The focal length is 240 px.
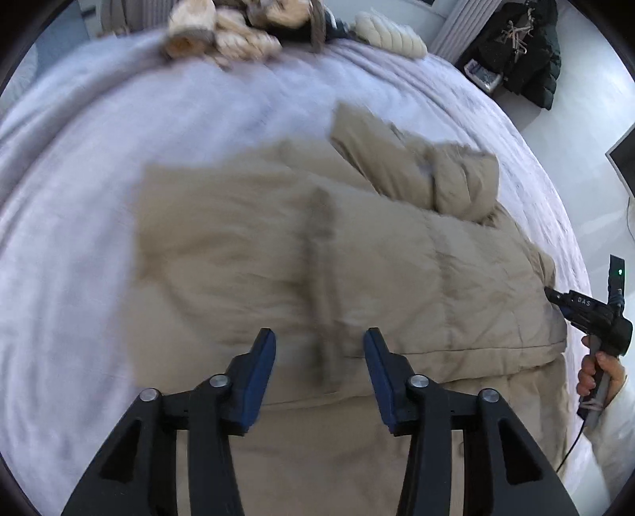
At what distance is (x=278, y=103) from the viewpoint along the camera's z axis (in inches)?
11.22

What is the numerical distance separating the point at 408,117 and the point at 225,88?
0.313 m

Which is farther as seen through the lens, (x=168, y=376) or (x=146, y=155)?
(x=146, y=155)

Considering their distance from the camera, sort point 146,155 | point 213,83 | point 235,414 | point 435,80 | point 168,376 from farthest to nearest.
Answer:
point 435,80 → point 213,83 → point 146,155 → point 168,376 → point 235,414

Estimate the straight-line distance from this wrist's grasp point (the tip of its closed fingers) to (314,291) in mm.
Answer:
27

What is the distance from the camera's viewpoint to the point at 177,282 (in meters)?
0.136

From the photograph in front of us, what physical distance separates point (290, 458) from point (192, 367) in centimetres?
8.4

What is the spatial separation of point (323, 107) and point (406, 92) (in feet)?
0.855

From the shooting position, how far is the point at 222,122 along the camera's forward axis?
0.250 m

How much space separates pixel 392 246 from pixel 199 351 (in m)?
0.135

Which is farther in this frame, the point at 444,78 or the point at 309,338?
the point at 444,78

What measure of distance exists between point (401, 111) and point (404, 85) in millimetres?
155

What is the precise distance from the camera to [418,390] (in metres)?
0.069

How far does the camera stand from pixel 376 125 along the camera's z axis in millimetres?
202

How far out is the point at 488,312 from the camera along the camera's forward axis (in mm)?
162

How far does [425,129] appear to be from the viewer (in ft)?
1.147

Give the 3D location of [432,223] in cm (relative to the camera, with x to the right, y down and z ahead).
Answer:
(9.1, -3.8, 18.1)

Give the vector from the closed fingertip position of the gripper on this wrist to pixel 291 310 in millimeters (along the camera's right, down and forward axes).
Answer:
(-17, -11, 17)

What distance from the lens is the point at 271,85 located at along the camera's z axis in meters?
0.307

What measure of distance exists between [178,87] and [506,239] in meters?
0.531

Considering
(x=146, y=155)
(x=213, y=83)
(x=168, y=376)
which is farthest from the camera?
(x=213, y=83)

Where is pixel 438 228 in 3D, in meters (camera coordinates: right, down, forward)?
(0.096, -0.035, 0.181)

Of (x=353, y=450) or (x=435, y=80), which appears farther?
(x=435, y=80)

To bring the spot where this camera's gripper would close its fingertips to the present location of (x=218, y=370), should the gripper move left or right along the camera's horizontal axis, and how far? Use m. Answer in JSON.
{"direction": "left", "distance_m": 0.060}

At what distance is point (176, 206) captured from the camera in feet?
0.441

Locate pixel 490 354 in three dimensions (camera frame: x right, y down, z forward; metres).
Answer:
(0.135, 0.066, 0.152)

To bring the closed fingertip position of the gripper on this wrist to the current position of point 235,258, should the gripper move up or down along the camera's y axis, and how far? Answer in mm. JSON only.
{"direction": "up", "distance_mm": 43}
